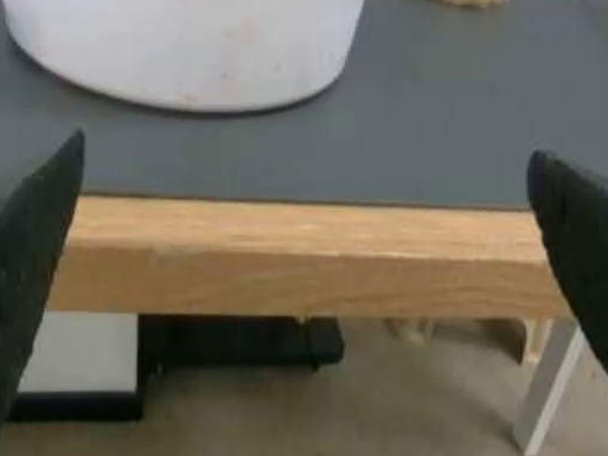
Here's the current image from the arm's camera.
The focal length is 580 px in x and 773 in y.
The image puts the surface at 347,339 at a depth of 1406 millimeters.
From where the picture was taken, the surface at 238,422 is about 1166 millimeters away.
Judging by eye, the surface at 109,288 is 213 millimeters from the camera.
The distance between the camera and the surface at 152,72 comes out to 257 millimeters.
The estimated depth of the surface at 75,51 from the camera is 254 millimeters.
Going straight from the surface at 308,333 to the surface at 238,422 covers 251 millimeters.
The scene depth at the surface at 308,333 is 1344 millimeters.
